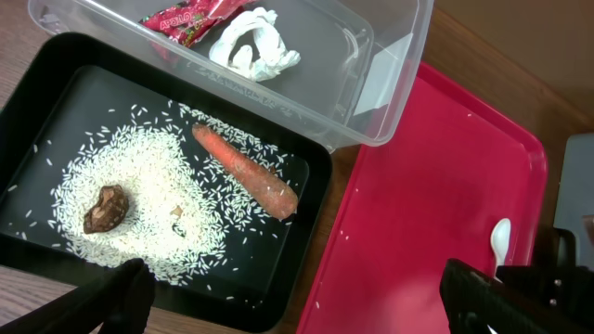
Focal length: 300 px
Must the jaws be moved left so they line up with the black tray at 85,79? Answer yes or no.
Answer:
Yes.
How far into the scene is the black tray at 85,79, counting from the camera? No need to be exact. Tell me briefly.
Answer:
About 0.28 m.
